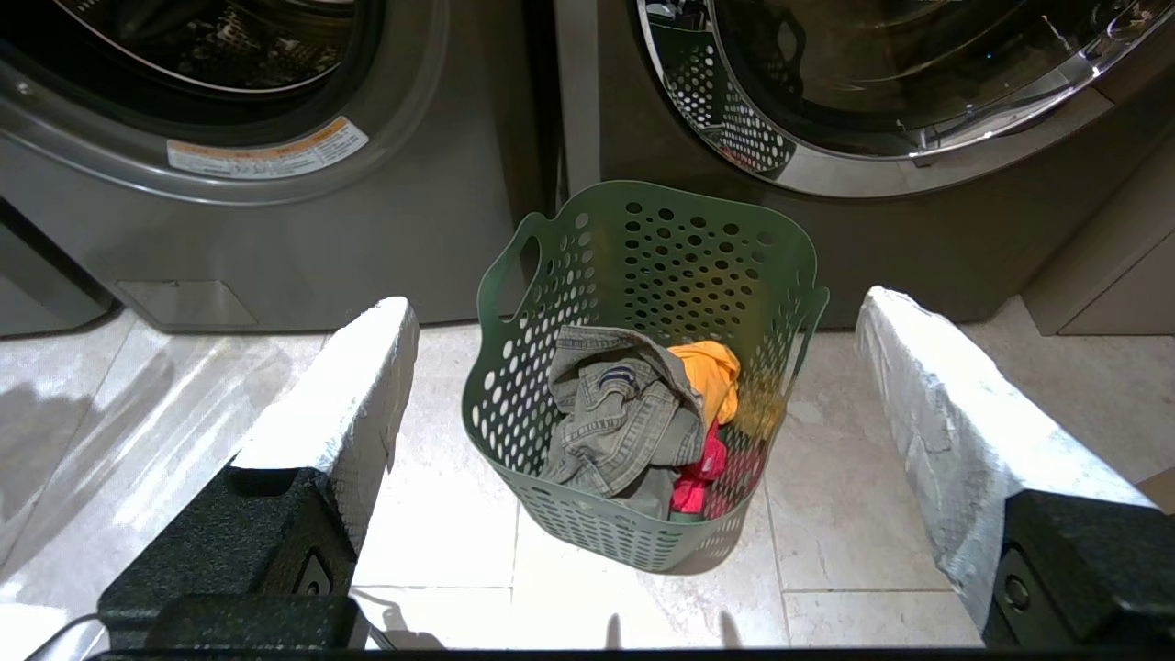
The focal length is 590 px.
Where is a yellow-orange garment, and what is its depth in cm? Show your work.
Position in the image: (711, 361)
Opposite edges: (697, 343), (732, 418)
Size in the image = √((732 - 697)² + (418 - 343)²) = 83 px
Actual size ≈ 11.5 cm
Depth = focal length × actual size / size in the image = 590 × 11.5 / 83 = 81.7 cm
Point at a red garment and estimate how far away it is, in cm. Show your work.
Position in the image: (699, 480)
Opposite edges: (680, 512), (720, 439)
Size in the image = √((720 - 680)² + (512 - 439)²) = 83 px
Actual size ≈ 10.6 cm
Depth = focal length × actual size / size in the image = 590 × 10.6 / 83 = 75.3 cm
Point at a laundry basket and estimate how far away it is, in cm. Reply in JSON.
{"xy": [675, 264], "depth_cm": 78.3}
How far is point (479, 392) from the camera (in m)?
0.572
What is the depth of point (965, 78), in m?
0.611
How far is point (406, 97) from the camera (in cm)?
65.7
